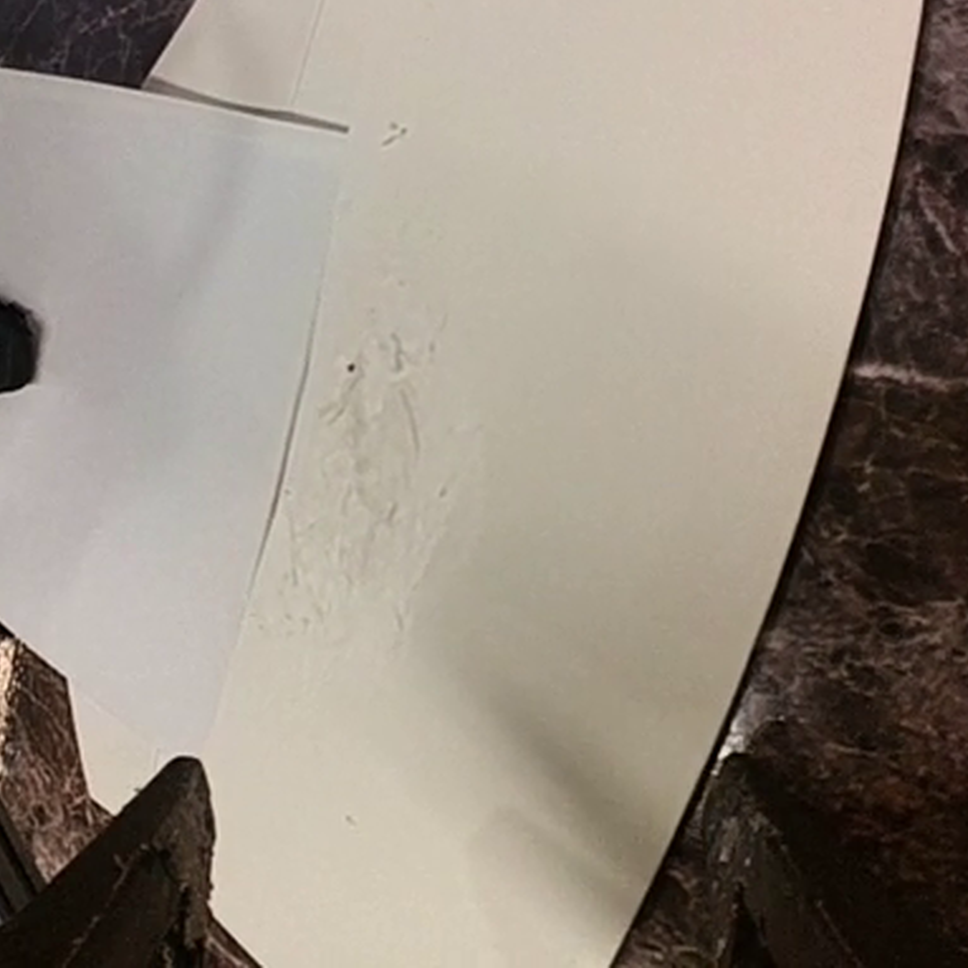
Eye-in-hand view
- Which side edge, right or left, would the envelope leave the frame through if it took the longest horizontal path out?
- Left
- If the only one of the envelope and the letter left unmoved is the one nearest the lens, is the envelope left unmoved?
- Yes
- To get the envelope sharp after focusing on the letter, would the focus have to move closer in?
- Yes
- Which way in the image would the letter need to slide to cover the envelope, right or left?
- Right
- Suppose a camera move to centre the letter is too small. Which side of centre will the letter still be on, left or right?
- Left
